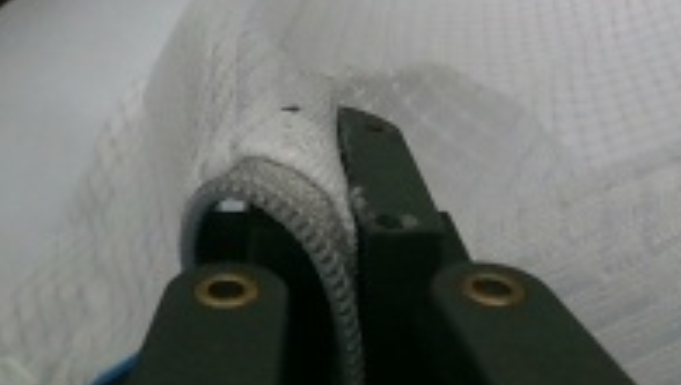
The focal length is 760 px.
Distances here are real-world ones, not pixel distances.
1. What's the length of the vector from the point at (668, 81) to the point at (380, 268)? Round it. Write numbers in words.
Eight inches
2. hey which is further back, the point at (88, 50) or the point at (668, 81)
The point at (88, 50)
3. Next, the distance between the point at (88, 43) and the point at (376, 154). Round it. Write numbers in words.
Nine inches
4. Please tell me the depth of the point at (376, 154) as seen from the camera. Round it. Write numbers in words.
Four inches
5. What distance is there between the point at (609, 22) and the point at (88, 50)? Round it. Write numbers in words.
Eight inches
